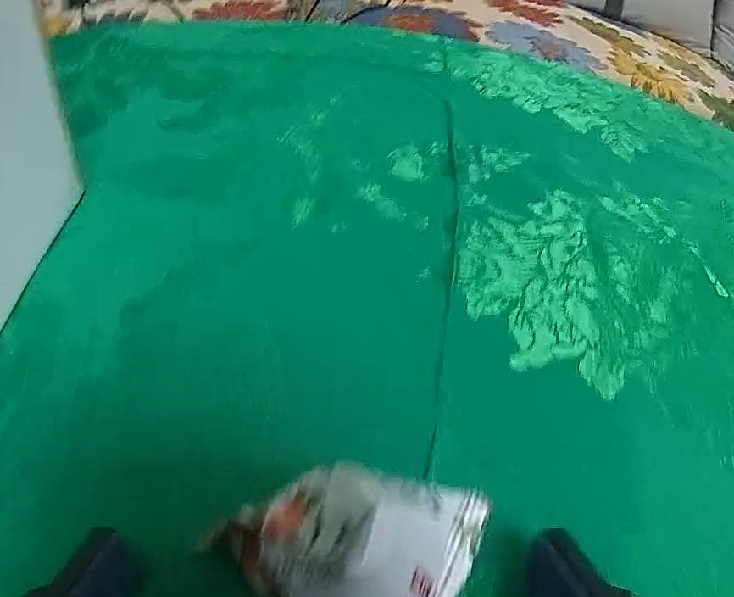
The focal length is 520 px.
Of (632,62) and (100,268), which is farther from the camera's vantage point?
(632,62)

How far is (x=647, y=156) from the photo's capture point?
0.863 feet

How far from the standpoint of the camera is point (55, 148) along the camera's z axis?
0.548ft

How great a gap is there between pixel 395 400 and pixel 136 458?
0.224 ft

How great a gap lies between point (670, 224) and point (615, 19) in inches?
37.34

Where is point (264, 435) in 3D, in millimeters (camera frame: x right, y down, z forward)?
(-25, 33, 124)

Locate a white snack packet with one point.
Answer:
[365,582]

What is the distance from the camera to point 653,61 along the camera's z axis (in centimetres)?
70.5

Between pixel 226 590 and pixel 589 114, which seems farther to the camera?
pixel 589 114

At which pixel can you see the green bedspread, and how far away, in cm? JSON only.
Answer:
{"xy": [319, 229], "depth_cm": 17.8}

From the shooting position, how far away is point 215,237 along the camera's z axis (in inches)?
6.73

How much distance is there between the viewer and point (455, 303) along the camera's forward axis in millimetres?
161

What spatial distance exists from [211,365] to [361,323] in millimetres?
44

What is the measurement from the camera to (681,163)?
27.0 cm

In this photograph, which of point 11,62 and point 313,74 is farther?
point 313,74

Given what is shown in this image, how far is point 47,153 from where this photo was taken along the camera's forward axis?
0.16 meters

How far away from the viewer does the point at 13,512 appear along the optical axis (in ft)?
0.33

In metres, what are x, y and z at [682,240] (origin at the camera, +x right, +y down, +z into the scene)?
(0.146, -0.033, 0.211)

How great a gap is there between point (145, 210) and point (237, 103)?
8.9 centimetres
